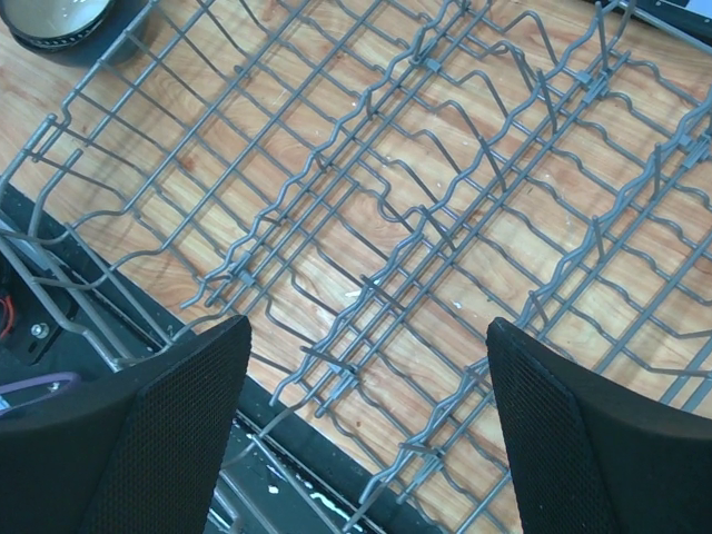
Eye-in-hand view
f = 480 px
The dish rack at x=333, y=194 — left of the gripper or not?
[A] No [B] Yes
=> [B]
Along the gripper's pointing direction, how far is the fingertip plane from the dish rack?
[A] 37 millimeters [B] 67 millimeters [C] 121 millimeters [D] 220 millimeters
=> [D]
